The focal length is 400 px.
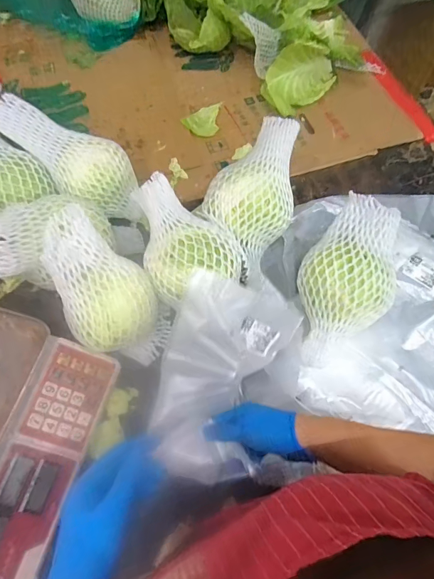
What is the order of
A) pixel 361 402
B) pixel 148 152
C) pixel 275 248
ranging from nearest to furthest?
pixel 361 402 → pixel 275 248 → pixel 148 152

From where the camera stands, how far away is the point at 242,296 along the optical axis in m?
0.488

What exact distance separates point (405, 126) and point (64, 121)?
2.306 feet

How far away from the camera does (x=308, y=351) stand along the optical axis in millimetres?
578

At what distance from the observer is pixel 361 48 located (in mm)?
914

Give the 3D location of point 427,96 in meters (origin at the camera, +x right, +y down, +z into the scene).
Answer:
(0.463, -0.424, 0.872)

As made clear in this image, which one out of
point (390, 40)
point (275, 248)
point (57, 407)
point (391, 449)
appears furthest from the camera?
point (390, 40)

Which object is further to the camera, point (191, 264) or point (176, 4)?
point (176, 4)

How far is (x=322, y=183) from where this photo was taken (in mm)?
778

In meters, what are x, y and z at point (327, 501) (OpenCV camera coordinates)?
(0.079, 0.151, 0.283)

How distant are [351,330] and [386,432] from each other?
168 mm

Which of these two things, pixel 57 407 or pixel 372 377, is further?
pixel 372 377

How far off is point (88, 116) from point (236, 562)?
2.654 ft

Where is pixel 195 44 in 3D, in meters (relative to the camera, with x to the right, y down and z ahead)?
(-0.045, -0.510, 0.827)

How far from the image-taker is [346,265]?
0.556 metres

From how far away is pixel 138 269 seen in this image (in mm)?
571

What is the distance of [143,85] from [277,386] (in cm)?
69.0

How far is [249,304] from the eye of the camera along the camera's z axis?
0.506m

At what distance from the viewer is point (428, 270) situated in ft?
2.232

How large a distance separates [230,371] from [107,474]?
180 millimetres

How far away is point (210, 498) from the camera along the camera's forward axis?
0.545 m

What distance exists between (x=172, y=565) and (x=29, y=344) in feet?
1.137

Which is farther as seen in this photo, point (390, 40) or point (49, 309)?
point (390, 40)
